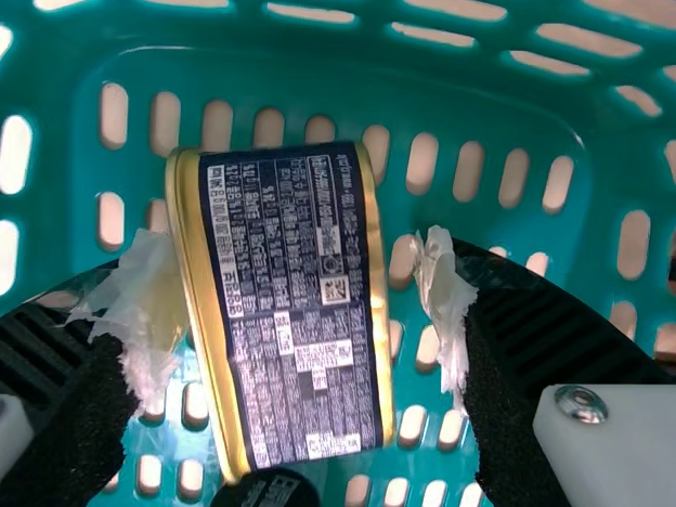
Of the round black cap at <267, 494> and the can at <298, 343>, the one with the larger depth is the round black cap.
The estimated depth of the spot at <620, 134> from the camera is 0.14 m.
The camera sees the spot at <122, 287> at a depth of 0.10 m.
